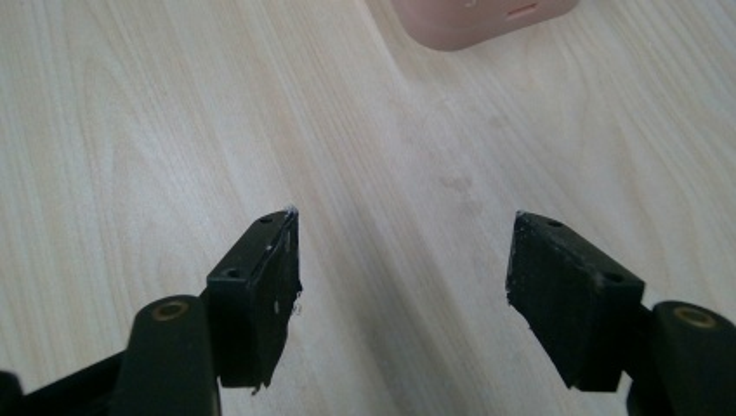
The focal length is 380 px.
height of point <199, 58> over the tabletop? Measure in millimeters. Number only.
0

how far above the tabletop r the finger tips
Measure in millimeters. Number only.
33

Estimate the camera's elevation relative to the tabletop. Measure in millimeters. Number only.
144

